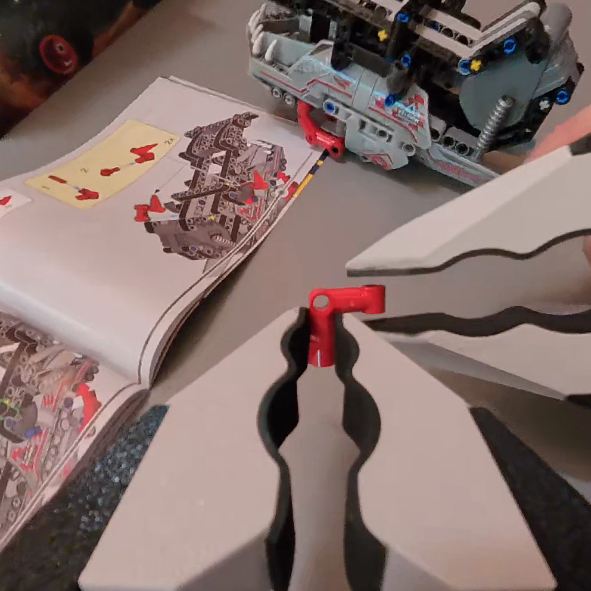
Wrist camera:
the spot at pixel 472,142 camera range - 25.2 centimeters.
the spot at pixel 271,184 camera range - 28.7 centimeters.
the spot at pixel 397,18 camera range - 22.6 centimeters.
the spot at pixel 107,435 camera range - 20.1 centimeters.
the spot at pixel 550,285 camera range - 24.2 centimeters.
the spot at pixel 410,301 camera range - 23.9 centimeters.
